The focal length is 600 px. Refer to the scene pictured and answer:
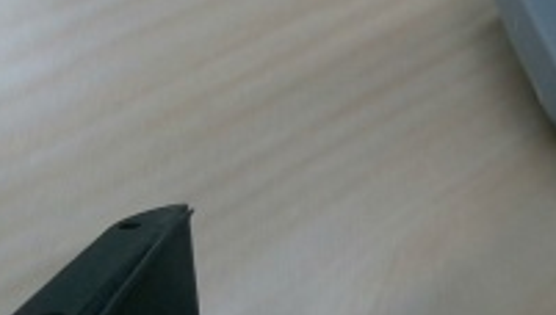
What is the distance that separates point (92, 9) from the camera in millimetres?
176

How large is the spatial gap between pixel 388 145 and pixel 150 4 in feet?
0.258

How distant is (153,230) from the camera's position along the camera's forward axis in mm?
86

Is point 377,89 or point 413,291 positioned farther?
point 377,89

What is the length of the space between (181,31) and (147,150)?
0.130 feet

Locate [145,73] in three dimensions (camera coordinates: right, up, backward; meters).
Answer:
(-0.033, 0.022, -0.164)

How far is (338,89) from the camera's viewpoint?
0.162 metres

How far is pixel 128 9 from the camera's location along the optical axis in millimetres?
177

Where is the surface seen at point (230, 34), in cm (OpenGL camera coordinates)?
(-1.2, 3.4, -17.2)

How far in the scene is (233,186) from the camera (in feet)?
0.477

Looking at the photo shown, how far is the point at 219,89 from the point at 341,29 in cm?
4.1

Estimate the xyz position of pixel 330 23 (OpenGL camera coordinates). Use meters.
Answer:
(0.016, 0.039, -0.176)

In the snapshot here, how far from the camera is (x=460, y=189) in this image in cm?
14.5

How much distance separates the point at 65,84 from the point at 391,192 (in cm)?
8.6

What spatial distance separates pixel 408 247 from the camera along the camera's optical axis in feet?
0.448

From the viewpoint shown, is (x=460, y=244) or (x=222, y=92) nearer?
(x=460, y=244)

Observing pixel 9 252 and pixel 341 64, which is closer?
pixel 9 252

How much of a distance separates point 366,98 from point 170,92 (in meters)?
0.051

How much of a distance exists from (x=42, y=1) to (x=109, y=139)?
51 millimetres

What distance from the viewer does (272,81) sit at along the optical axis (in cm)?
16.3

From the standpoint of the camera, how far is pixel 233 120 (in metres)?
0.156
